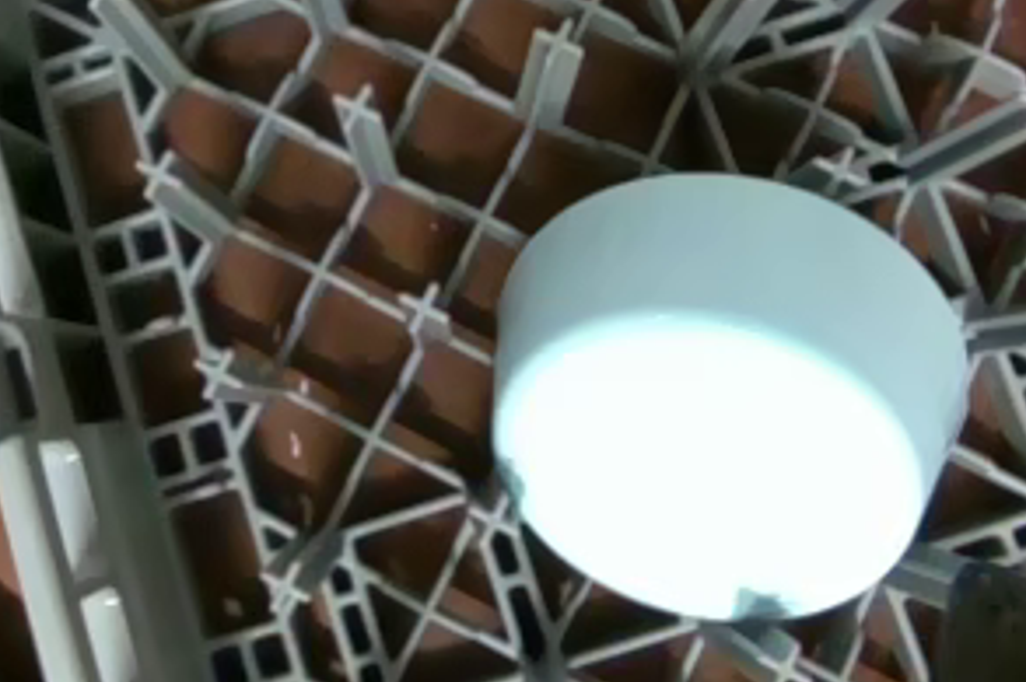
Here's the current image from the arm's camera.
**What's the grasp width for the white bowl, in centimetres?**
Approx. 10.5 cm.

